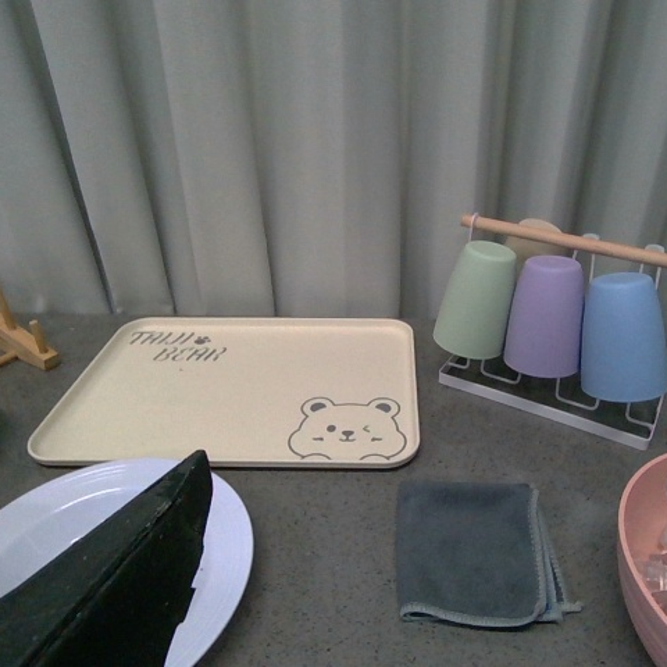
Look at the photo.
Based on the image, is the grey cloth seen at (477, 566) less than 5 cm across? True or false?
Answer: False
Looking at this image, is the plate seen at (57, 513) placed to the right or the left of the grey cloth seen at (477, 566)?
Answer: Left
